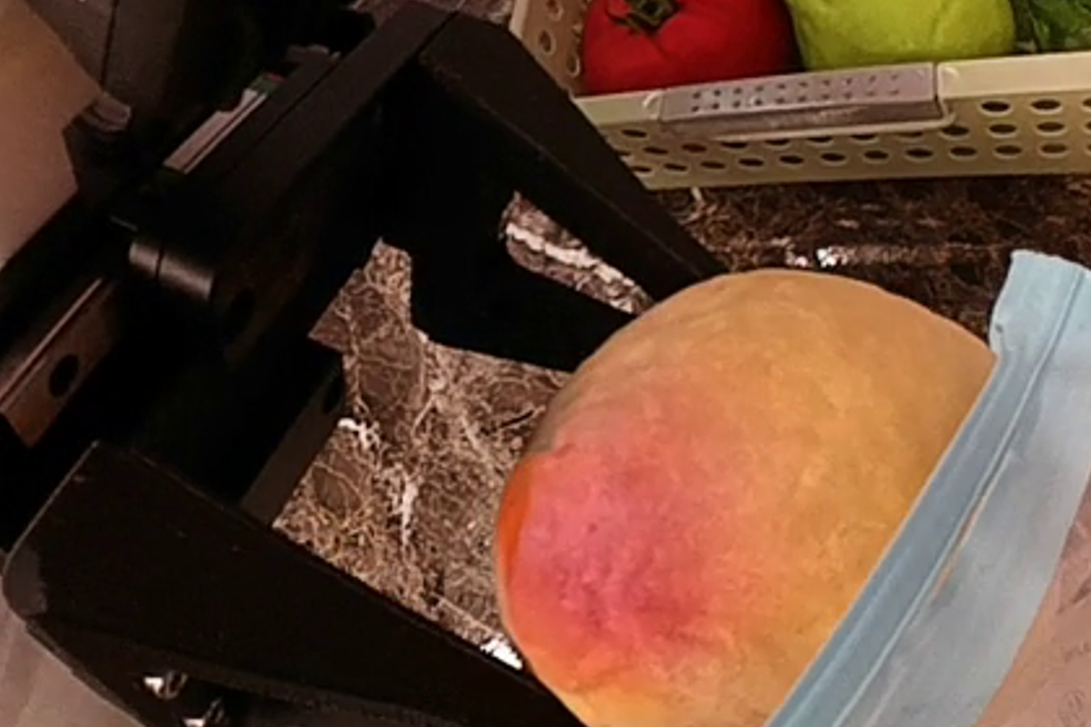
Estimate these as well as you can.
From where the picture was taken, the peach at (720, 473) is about 3.4 inches away.
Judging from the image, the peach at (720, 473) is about 2.3 inches long.
